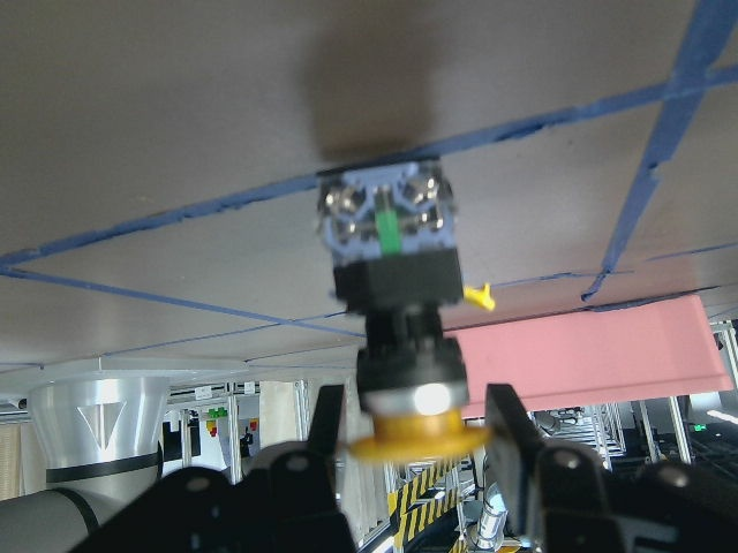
Relative to the camera, the surface at (12, 241) sits at a depth of 0.185m.
The surface at (438, 282) is at a depth of 0.139m.
From the look of it, the surface at (49, 206) is 0.161m from the camera.
